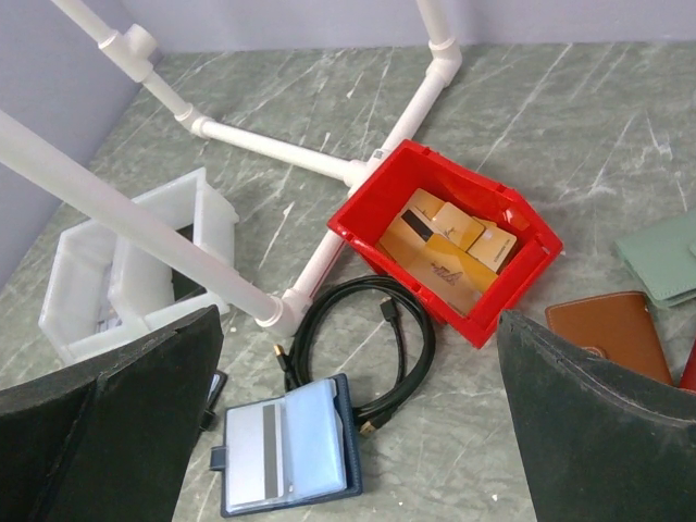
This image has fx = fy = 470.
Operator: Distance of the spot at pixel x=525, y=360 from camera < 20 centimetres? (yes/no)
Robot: Yes
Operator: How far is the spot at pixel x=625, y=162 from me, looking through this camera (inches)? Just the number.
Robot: 17.4
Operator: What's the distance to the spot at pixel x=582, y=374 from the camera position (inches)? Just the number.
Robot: 3.4
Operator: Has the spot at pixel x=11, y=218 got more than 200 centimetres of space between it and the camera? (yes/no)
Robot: No
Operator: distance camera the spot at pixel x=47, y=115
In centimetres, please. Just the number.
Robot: 84.2
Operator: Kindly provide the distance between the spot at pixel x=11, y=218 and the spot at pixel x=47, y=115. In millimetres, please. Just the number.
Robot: 186
